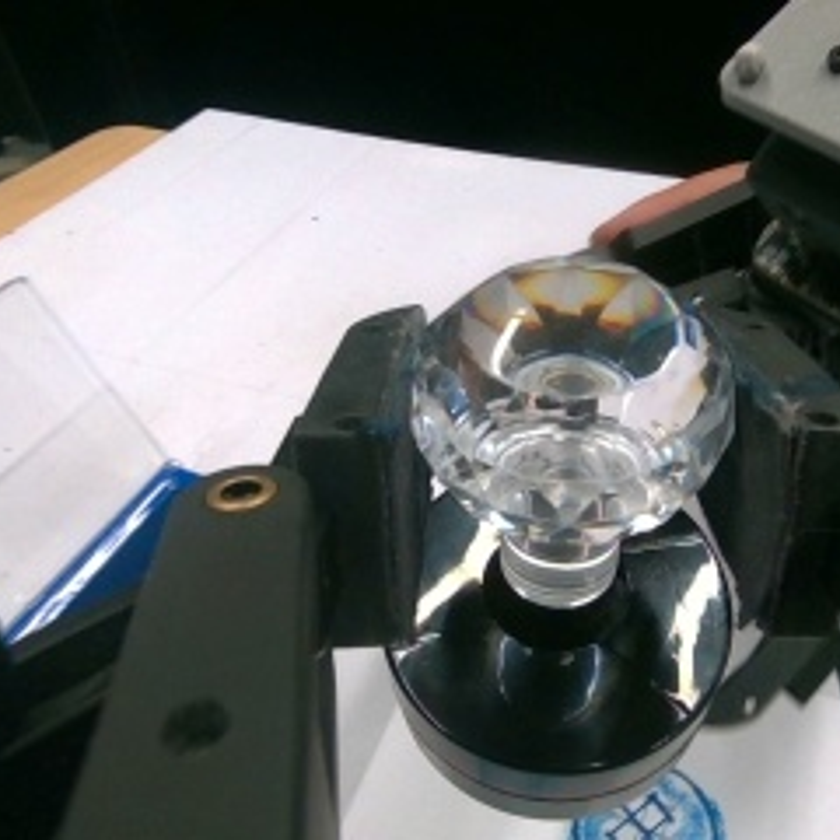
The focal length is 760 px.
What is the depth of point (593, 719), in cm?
9.9
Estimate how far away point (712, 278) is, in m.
0.195
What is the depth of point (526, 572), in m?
0.094
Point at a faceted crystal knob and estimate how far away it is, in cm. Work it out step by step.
Location: (572, 372)
Edges: (458, 495), (704, 328)
Size in the image = √((704 − 458)² + (495 − 328)²) = 297 px
Real size ≈ 3.3 cm
Depth = focal length × real size ÷ size in the image = 760 × 3.3 ÷ 297 = 8.4 cm
